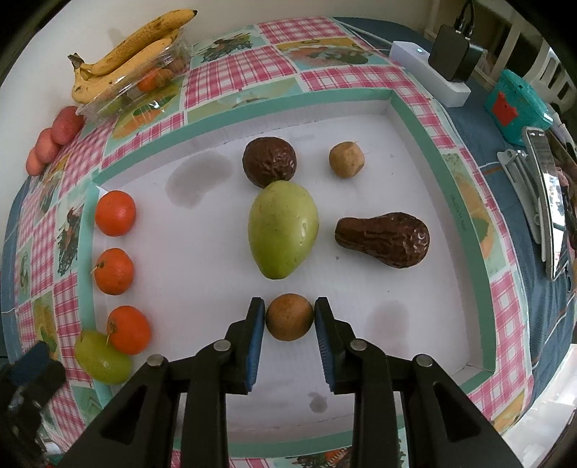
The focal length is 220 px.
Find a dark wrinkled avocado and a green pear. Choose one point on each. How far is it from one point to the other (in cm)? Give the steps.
Dark wrinkled avocado: at (397, 239), depth ≈ 10.5 cm
Green pear: at (283, 218), depth ≈ 10.5 cm
Gap in the image plane ≈ 6.0 cm
Depth gap = 10.5 − 10.5 = 0.0 cm
Straight-line distance = √(gap in the image plane² + depth gap²) = √(6.0² + 0.0²) = 6.0 cm
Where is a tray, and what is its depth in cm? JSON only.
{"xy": [197, 280], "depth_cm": 13.9}
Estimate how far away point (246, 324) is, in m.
0.093
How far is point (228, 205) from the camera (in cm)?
15.0
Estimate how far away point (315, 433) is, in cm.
10.9
